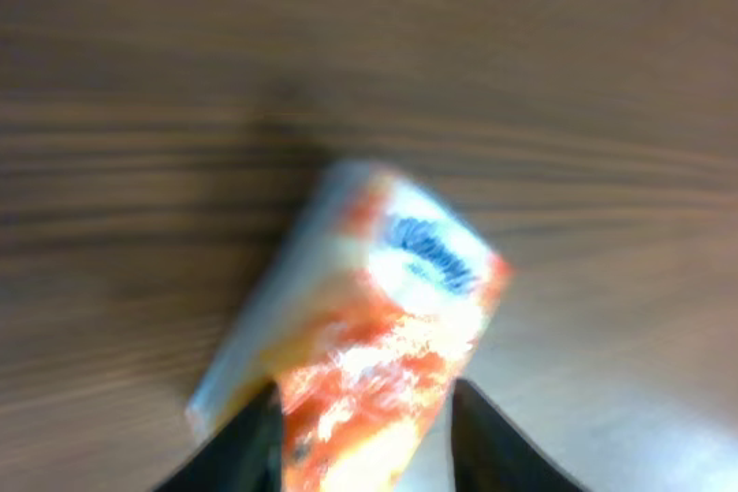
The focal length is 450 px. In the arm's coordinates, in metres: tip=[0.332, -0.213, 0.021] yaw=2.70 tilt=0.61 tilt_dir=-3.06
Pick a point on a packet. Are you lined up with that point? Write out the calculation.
Packet: at (361, 323)
Going straight down, the gripper lands at: (349, 389)
Gap right in the picture ≈ 0.003 m
Gap up in the picture ≈ 0.015 m
Picture right, in the arm's axes = (cos(yaw), sin(yaw)) = (cos(2.70), sin(2.70)) = (-0.904, 0.427)
Picture up, in the arm's axes = (-sin(yaw), cos(yaw)) = (-0.427, -0.904)
Move = gap right × picture right + gap up × picture up = 0.003 × (-0.904, 0.427) + 0.015 × (-0.427, -0.904) = (-0.009, -0.012) m
Goal = tip + move = (0.332, -0.213) + (-0.009, -0.012) = (0.323, -0.225) m
Length of the move = √((-0.009)² + (-0.012)²) = 0.015 m
Lined up (within 0.02 m)? 0.015 < 0.02, so yes
